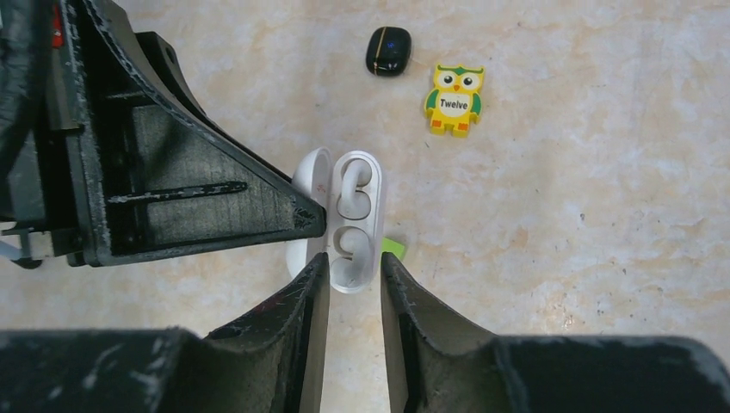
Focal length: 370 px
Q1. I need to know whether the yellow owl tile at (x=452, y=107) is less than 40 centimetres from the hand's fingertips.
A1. Yep

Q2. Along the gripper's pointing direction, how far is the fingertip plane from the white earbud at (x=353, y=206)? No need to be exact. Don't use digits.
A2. Three centimetres

